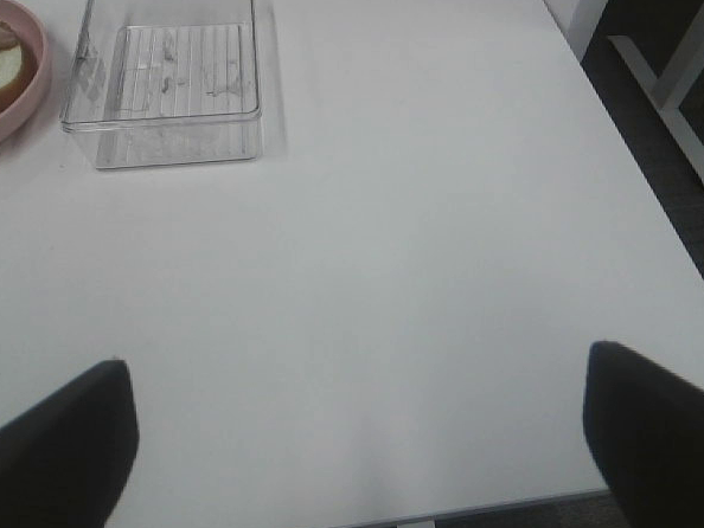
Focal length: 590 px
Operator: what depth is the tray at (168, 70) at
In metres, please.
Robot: It's 0.496 meters away.
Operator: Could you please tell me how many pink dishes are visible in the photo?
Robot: There is one pink dish, partly in view.
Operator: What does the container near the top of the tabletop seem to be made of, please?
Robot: It seems to be made of clear plastic.
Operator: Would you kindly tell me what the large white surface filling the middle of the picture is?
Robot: A white tabletop.
